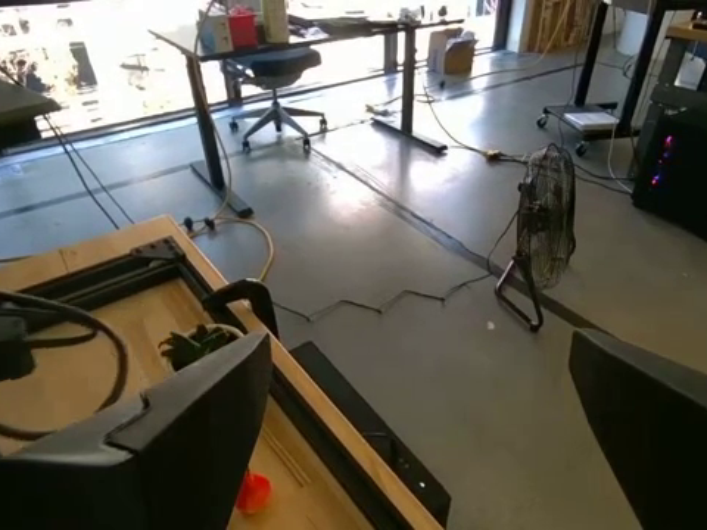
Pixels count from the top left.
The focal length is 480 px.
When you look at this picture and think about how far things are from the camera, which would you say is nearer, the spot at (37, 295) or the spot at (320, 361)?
The spot at (37, 295)
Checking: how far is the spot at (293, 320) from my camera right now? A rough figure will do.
1.9 metres
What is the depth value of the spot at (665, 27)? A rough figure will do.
2.7 metres
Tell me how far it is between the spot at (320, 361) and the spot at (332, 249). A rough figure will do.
1.3 metres
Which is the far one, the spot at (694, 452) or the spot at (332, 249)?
The spot at (332, 249)
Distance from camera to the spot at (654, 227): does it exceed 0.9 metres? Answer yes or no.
Yes
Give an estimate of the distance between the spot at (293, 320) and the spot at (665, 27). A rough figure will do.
2.8 metres
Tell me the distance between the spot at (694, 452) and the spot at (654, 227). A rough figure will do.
2.7 metres
